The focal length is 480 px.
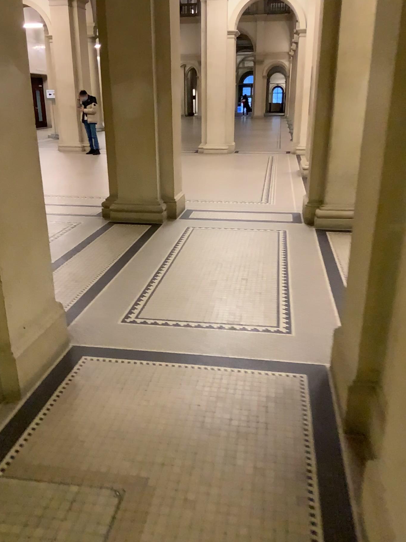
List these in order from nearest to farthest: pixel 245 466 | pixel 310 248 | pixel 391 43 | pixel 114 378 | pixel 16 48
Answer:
pixel 391 43 → pixel 245 466 → pixel 16 48 → pixel 114 378 → pixel 310 248

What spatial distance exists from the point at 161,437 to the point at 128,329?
1.18 meters

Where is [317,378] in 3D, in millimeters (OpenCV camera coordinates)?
(647, 609, 2717)

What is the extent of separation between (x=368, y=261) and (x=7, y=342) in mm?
1802

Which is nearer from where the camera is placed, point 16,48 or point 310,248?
point 16,48

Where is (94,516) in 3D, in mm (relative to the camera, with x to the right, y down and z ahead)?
(-411, 929, 1822)

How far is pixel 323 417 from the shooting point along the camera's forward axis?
2390mm

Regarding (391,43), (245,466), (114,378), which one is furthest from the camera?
(114,378)

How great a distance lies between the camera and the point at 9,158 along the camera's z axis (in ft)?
7.57

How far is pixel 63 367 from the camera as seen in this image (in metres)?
2.84

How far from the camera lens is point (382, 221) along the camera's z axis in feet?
6.51

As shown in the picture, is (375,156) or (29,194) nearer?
(375,156)

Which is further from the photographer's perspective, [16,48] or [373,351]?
[16,48]

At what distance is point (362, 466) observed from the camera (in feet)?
6.69

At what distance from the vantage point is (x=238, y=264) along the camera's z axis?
4.54 metres

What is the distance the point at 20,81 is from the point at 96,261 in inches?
95.1

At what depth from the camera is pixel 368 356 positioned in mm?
2150

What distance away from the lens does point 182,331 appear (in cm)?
329

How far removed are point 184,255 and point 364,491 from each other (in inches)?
128

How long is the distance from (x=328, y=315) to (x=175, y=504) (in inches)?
78.7

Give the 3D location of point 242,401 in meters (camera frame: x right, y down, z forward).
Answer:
(0.21, 0.68, 2.52)

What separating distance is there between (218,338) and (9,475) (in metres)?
1.54

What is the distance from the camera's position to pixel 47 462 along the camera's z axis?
2.11 metres
